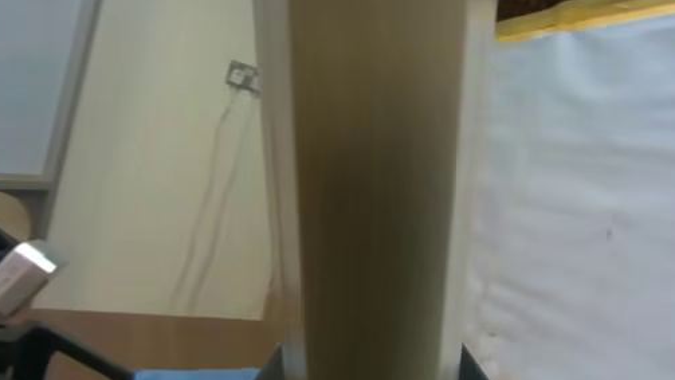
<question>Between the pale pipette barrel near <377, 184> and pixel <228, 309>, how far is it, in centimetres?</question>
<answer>199.6 cm</answer>
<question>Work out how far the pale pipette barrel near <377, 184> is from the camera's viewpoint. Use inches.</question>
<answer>2.1 in</answer>
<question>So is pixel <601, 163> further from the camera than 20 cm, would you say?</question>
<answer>Yes</answer>
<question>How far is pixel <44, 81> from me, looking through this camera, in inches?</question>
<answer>51.5 in</answer>
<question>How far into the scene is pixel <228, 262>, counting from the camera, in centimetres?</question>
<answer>188.0 cm</answer>
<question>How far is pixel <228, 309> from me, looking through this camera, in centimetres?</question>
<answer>192.3 cm</answer>
